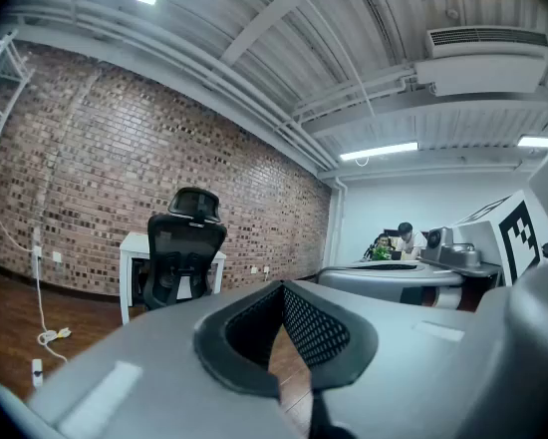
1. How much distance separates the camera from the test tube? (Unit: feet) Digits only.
Test tube not found.
2. does pixel <291, 70> sit further than 2 ft away from the lens
(yes/no)
Yes.
3. At what distance from the camera does the chair appear? (Unit: feet) Digits only.
2.9
4. distance camera pixel <276, 245>
(Unit: feet) Digits only.
8.1
